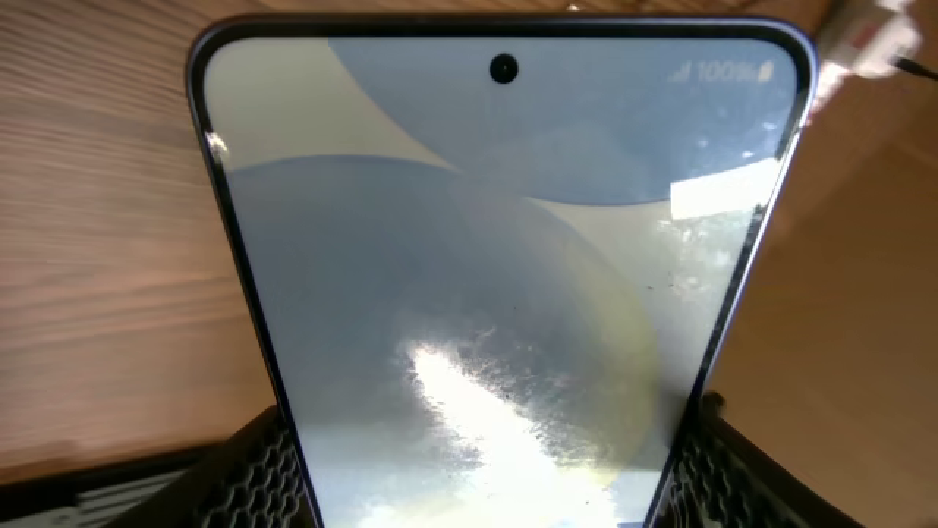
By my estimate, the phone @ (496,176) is 6 centimetres from the camera.
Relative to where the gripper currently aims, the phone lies 0 centimetres to the right and 6 centimetres up.
